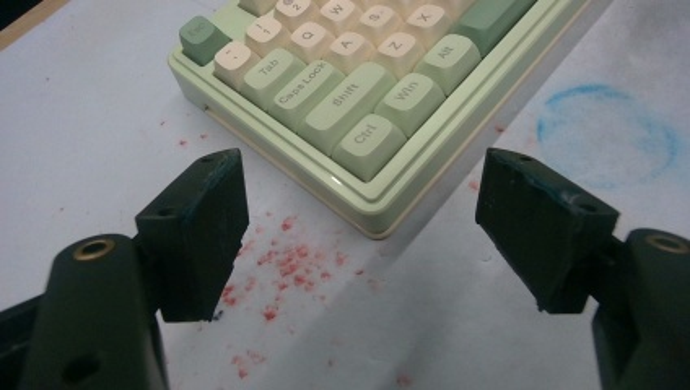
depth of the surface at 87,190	7.3 inches.
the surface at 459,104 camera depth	5.1 inches.
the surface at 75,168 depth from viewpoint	7.7 inches.
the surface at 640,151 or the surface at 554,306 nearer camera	The surface at 554,306.
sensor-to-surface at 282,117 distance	5.5 inches.
